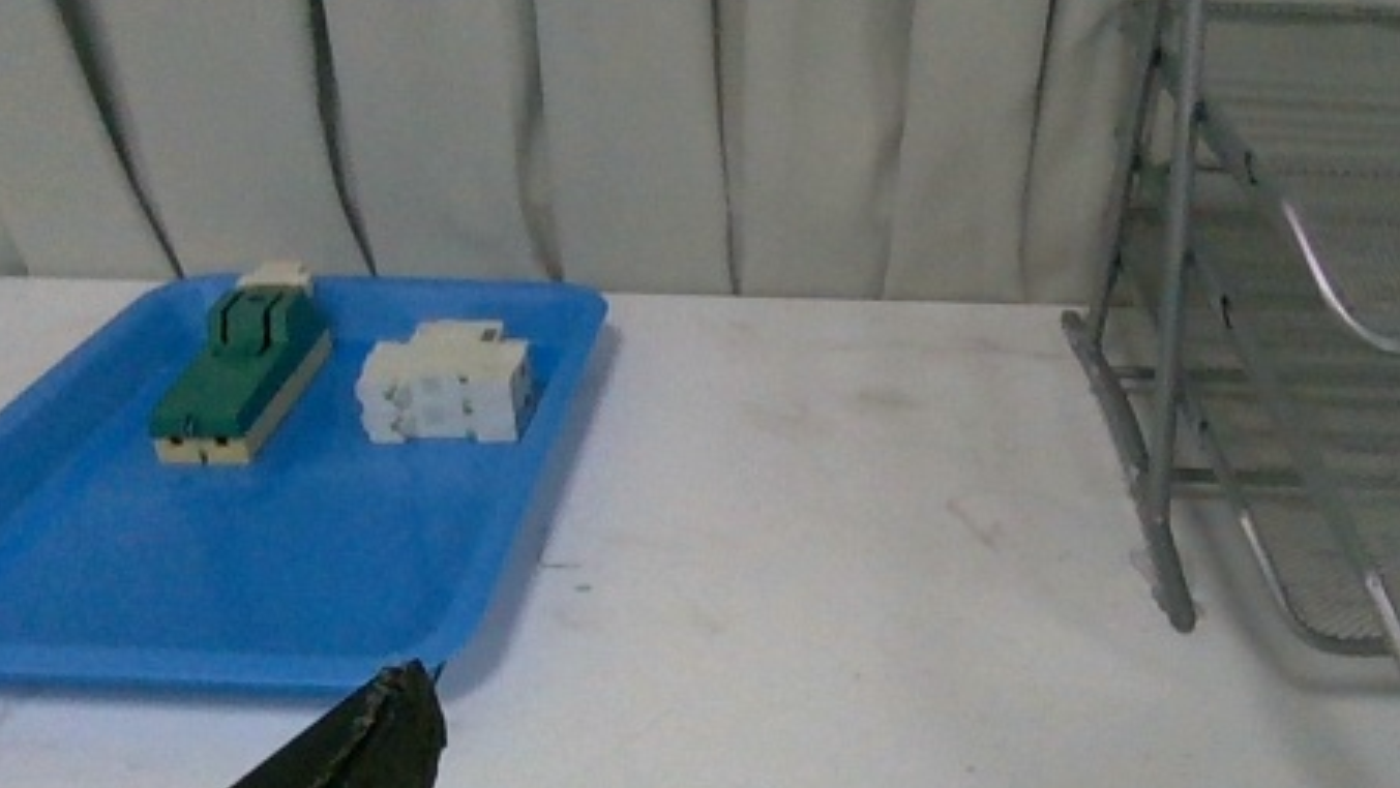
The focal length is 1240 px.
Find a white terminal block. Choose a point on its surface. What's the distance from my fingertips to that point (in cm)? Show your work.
Where the fingertips would meet: at (918, 679), depth ≈ 10.2 cm
White terminal block: at (445, 386), depth ≈ 60.6 cm
Forward = object depth − fingertip depth = 60.6 − 10.2 = 50.4 cm
Right of the fingertips ≈ -18.7 cm
Down from the fingertips ≈ -3.7 cm
Total distance = √(forward² + right² + down²) = √(50.4² + (-18.7)² + (-3.7)²) = 53.9 cm
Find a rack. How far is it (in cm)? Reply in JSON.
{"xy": [1181, 277], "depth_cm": 50.4}
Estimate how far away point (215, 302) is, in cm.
68.0
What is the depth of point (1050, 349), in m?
0.71
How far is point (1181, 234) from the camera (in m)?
0.49
